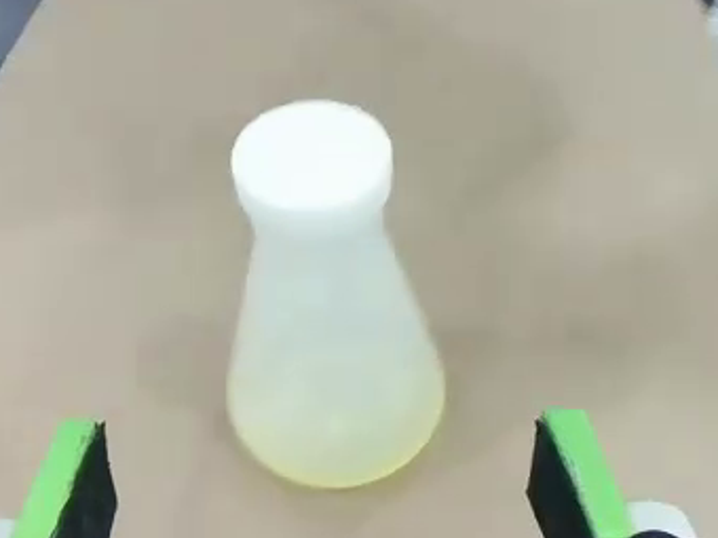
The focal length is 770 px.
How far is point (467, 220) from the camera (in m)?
0.440
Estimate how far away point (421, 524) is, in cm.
32.0
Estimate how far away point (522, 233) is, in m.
0.431
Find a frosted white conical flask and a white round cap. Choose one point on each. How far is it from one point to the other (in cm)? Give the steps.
Frosted white conical flask: at (334, 374), depth: about 27.9 cm
White round cap: at (311, 159), depth: about 23.6 cm
Gap across the image: about 7.6 cm
Depth gap = 27.9 - 23.6 = 4.3 cm
Distance = sqrt(gap across the image^2 + depth gap^2) = sqrt(7.6^2 + 4.3^2) = 8.7 cm
